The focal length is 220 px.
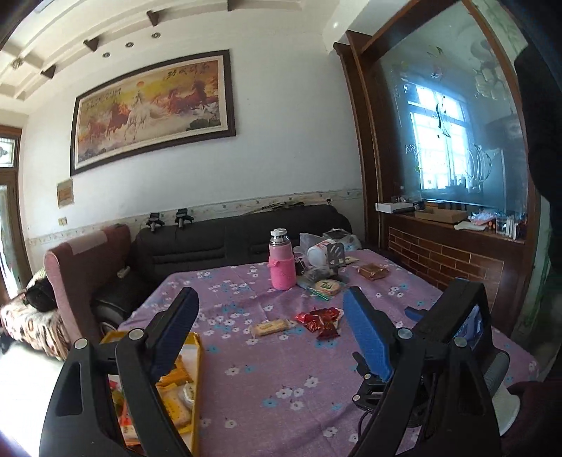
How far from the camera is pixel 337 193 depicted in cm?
199.4

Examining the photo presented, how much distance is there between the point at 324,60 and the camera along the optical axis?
5.751ft

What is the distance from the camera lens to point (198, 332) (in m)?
0.466

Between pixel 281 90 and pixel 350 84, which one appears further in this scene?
pixel 281 90

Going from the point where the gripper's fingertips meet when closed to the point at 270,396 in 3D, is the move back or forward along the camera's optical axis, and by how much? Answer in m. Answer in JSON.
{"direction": "forward", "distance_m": 0.145}

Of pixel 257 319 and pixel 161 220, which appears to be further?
pixel 161 220

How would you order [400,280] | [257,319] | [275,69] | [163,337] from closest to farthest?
[163,337] < [257,319] < [400,280] < [275,69]

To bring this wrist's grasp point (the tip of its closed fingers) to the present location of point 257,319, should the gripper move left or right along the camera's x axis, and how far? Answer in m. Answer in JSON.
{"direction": "left", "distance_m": 0.031}

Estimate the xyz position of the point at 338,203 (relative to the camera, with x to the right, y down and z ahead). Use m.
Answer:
(0.651, -0.262, 1.999)

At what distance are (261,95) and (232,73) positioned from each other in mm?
395

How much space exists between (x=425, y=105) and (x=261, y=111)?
4.672 ft

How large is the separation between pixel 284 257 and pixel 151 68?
2360mm

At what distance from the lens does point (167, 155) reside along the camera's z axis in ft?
5.700

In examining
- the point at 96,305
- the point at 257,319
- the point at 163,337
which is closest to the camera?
the point at 163,337

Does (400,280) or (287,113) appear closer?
(400,280)

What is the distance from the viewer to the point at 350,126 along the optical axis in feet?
6.255

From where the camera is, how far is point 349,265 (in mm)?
768

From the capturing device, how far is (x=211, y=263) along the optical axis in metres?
1.595

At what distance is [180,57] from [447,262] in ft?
9.165

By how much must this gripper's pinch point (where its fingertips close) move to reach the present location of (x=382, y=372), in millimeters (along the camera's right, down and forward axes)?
(44, 20, -69)

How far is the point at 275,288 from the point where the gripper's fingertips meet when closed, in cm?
56.0

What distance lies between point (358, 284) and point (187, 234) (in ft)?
4.589

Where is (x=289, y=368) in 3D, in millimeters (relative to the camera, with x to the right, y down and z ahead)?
(36, 252, 339)

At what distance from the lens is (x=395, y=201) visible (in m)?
1.433

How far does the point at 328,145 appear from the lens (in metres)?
1.919

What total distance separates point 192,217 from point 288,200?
874 millimetres

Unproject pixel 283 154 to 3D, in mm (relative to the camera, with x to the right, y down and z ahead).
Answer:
(122, -690, 1882)
